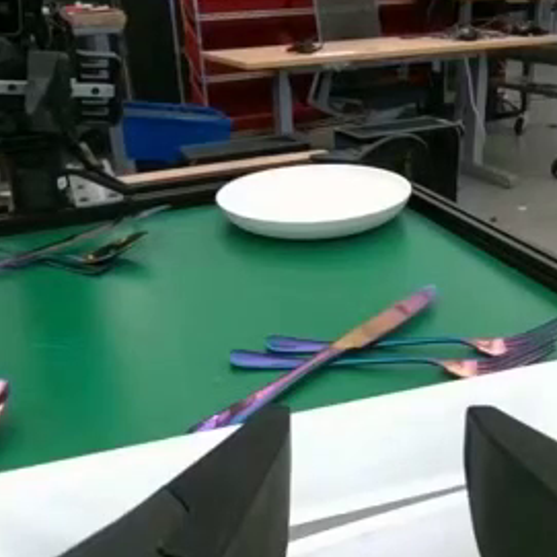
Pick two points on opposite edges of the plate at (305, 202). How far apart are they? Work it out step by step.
Actual size ≈ 18.1 cm
Edge pixels: (218, 202), (405, 202)
Apparent size = 405 - 218 = 187 px
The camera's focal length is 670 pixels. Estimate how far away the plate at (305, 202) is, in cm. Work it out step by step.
Distance = focal length · actual size / apparent size = 670 · 18.1 / 187 = 64.9 cm
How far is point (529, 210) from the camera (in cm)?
312.8
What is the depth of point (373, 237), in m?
0.606
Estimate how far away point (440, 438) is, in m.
0.296
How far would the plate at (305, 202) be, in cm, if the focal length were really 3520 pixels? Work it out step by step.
Distance = focal length · actual size / apparent size = 3520 · 18.1 / 187 = 340.7 cm
